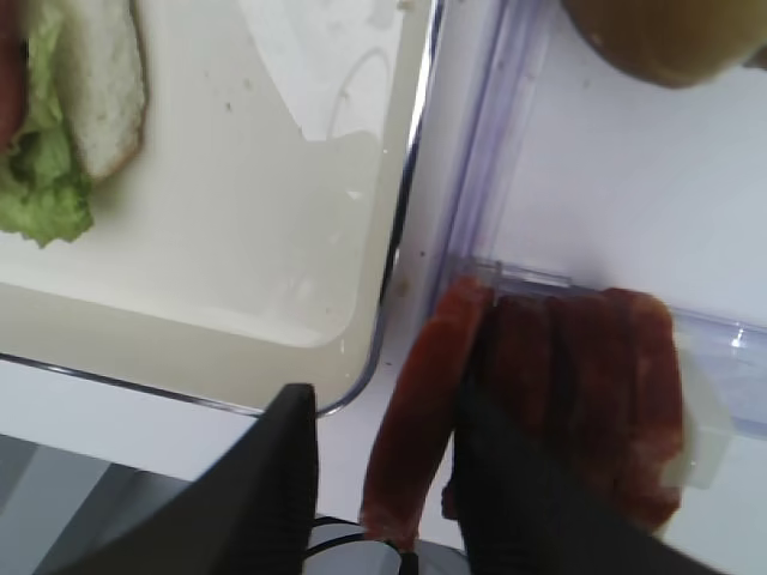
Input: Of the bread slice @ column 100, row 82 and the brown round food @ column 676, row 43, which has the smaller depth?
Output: the brown round food
